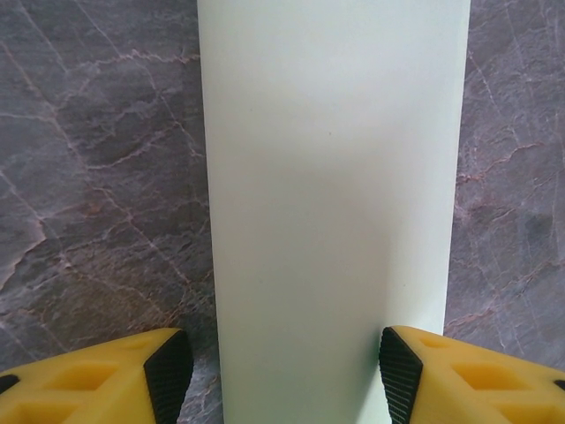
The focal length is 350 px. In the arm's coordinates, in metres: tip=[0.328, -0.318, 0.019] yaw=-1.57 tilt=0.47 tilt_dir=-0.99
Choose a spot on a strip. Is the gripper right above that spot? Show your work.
Strip: at (330, 204)
Going straight down, the gripper lands at: (279, 336)
Error right in the image ≈ 0.016 m
Error up in the image ≈ 0.036 m
Image right, in the arm's axes = (cos(yaw), sin(yaw)) = (cos(-1.57), sin(-1.57)) = (0.001, -1.000)
Image up, in the arm's axes = (-sin(yaw), cos(yaw)) = (1.000, 0.001)
Move = error right · image right + error up · image up = 0.016 · (0.001, -1.000) + 0.036 · (1.000, 0.001) = (0.036, -0.016) m
Target = tip + move = (0.328, -0.318) + (0.036, -0.016) = (0.364, -0.334) m
Distance to move = √(0.036² + (-0.016)²) = 0.039 m
Lined up (within 0.02 m)? 0.039 ≥ 0.02, so no
